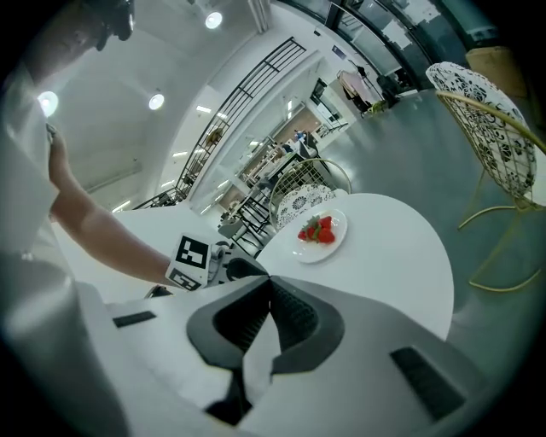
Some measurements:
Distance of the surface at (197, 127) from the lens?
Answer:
4.00 m
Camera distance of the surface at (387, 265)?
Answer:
0.13 m
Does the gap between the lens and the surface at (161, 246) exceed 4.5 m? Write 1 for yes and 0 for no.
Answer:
0
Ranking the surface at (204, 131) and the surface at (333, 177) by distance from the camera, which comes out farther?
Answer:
The surface at (204, 131)
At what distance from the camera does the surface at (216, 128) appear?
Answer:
4.08 m
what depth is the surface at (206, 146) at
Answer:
4.35 m
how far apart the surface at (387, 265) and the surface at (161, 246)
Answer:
3.35 m
